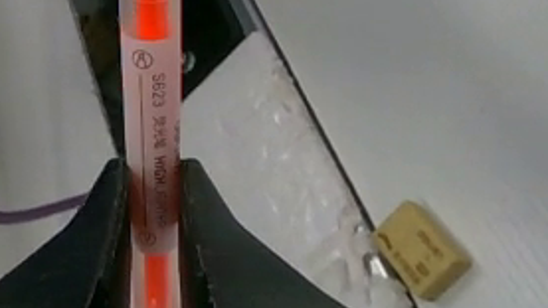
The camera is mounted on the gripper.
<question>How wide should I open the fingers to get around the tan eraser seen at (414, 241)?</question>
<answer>33 millimeters, roughly.</answer>
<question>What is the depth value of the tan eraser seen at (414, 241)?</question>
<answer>Estimated at 296 millimeters.</answer>
